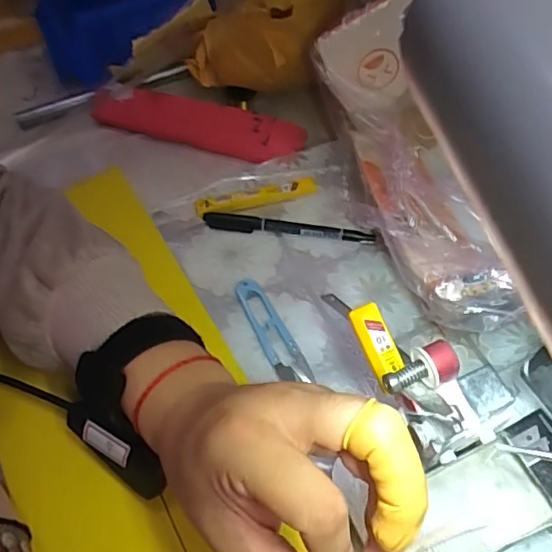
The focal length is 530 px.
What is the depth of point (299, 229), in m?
0.432
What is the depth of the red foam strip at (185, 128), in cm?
50.9
